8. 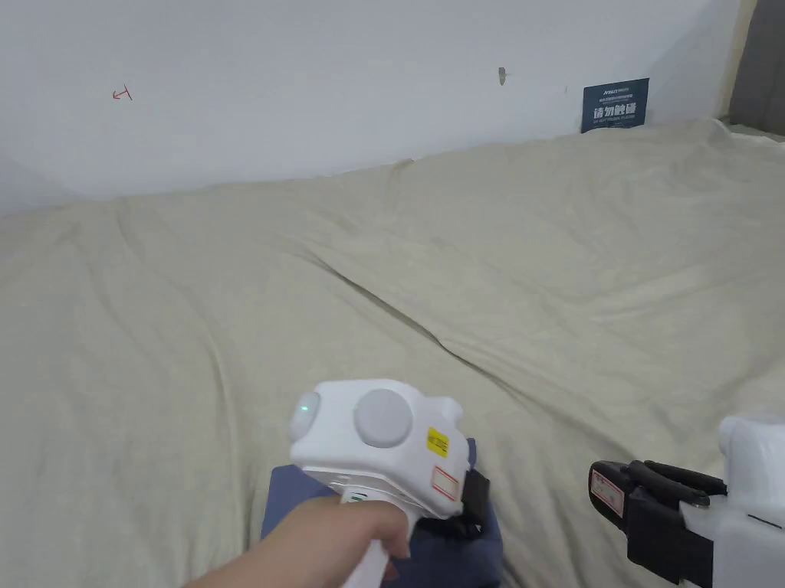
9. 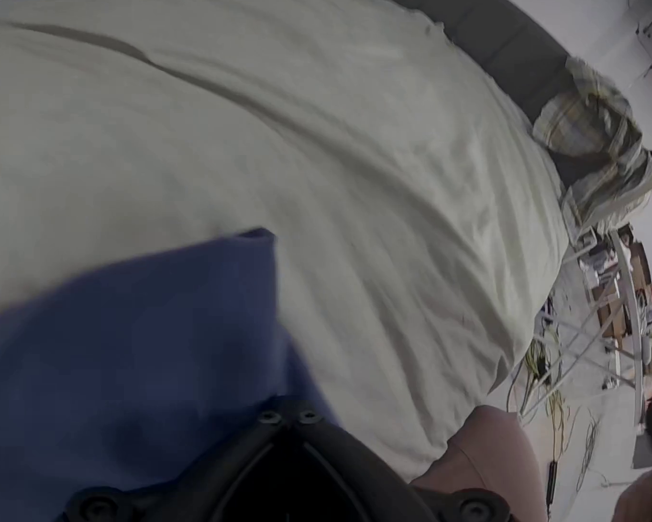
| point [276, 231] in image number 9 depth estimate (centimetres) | 13.8 |
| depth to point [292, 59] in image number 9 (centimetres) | 19.3 |
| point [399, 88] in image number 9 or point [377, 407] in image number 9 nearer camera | point [377, 407] in image number 9 |
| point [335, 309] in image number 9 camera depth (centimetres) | 14.8 |
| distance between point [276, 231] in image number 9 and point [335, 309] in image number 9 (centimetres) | 5.3 |
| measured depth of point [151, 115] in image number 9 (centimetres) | 11.9 |
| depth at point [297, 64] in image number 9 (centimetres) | 19.2 |
